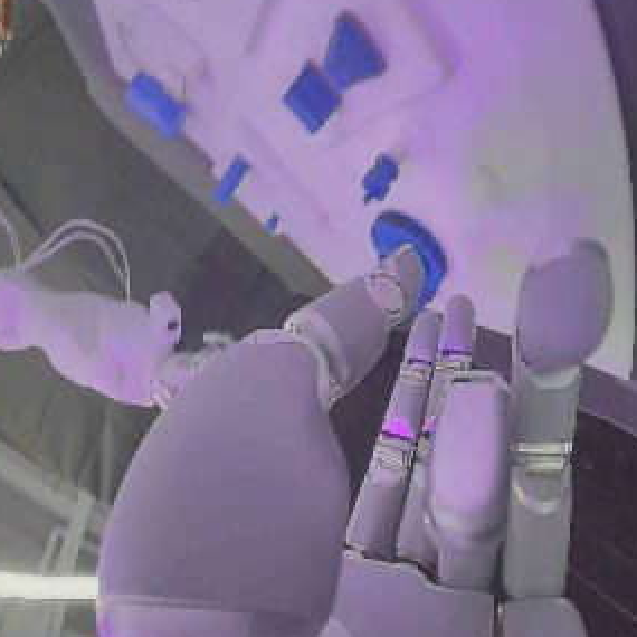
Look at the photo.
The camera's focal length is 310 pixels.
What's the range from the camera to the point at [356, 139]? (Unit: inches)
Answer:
~6.7 in
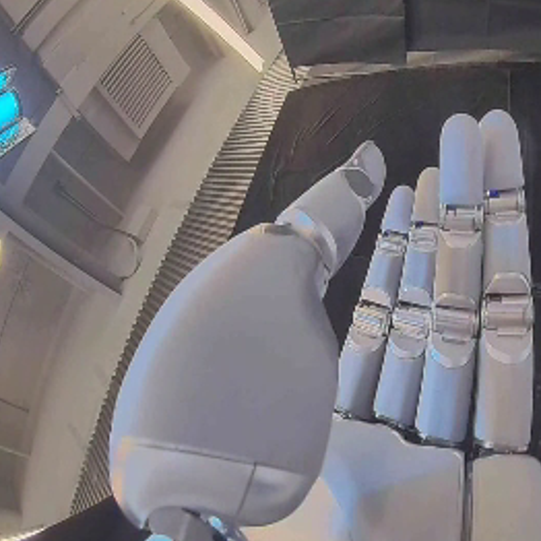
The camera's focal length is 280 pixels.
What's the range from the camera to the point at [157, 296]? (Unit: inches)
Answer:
~52.2 in
